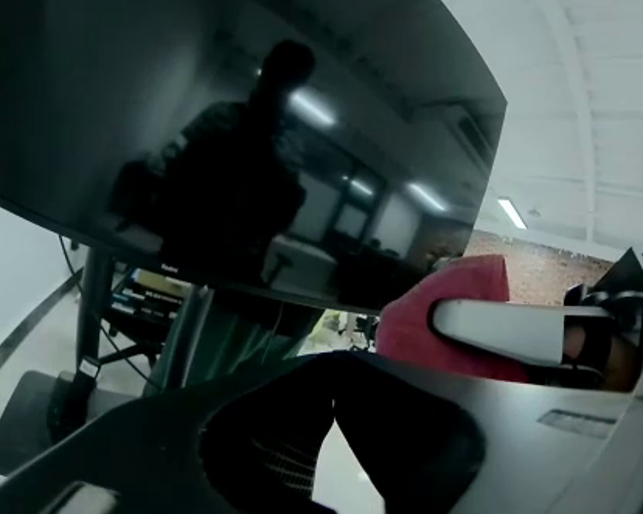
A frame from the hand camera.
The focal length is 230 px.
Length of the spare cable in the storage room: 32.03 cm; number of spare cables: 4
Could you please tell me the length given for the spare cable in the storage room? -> The spare cable's length is given as 32.03 cm.
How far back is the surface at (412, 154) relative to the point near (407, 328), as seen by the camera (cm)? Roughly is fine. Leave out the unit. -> 26
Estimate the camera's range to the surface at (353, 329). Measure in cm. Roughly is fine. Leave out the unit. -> 242
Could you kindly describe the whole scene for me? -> The photo looks up at a tilted angle inside a room with a white ceiling and a section of brick wall. A big black screen fills much of the upper left and reflects a dark silhouette and bright lights. Dark gripper parts run along the bottom, with a red and pale grey object on the right and cables and a dark stand on the left.
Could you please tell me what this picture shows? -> It is a wide-angle view of an indoor space with a large dark glossy screen, a red object with a pale grey part beside it, and dark gripper jaws at the bottom.
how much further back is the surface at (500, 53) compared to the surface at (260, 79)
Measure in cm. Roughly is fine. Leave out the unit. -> 83
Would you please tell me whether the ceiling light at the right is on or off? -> The ceiling light is on.
